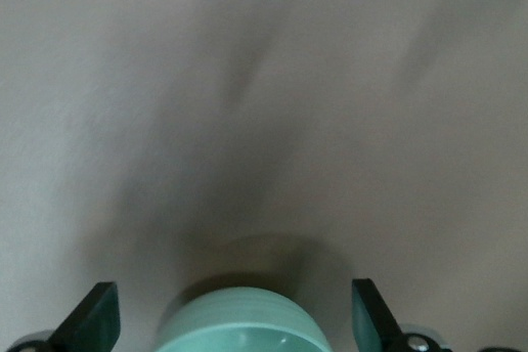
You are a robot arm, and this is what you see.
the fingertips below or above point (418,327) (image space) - above
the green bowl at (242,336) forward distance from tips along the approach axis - 10.8 centimetres
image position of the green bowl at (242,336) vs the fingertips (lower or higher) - lower
